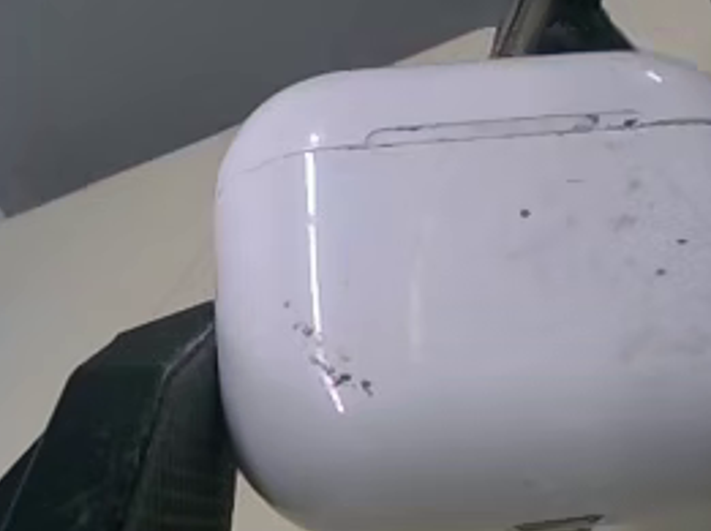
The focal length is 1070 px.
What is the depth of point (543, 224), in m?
0.088
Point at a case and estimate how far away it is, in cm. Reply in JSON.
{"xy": [518, 300], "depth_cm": 8.4}
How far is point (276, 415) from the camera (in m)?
0.082
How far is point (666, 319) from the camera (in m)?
0.083
